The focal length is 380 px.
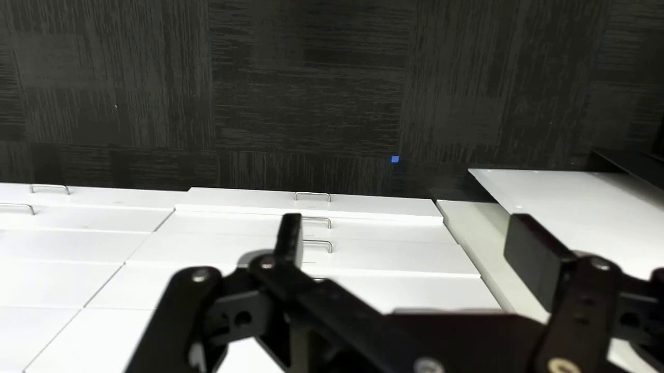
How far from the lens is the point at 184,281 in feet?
0.34

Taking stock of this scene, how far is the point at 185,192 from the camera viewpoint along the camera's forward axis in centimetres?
119.3

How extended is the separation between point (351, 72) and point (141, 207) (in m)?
0.76

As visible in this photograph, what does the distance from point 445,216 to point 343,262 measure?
1.421 ft

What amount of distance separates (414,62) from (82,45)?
1045mm

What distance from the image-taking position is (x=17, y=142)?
129.7cm

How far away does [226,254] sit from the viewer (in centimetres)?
87.6

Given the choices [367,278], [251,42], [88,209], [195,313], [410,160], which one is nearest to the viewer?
[195,313]

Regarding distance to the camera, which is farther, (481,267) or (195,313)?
(481,267)

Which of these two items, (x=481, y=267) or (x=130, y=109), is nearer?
(x=481, y=267)

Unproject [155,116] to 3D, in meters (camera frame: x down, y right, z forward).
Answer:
(-0.239, -0.595, 1.270)

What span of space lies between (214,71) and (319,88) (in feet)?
1.11

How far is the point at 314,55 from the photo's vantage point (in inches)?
47.50

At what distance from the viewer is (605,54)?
1222mm

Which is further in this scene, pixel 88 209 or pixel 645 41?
pixel 645 41

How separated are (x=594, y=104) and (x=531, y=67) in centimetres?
26.4

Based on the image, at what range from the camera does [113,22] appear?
1.17 metres

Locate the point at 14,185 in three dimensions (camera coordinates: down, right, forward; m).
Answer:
(-0.007, -1.009, 1.203)

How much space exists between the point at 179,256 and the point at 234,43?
27.32 inches

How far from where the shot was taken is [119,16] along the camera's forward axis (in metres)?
1.16

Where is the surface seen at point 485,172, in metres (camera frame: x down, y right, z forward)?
(-0.054, 0.527, 1.324)

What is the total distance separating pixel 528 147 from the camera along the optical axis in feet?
4.33

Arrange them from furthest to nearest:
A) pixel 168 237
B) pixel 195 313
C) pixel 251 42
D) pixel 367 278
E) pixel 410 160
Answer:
pixel 410 160 > pixel 251 42 > pixel 168 237 > pixel 367 278 > pixel 195 313
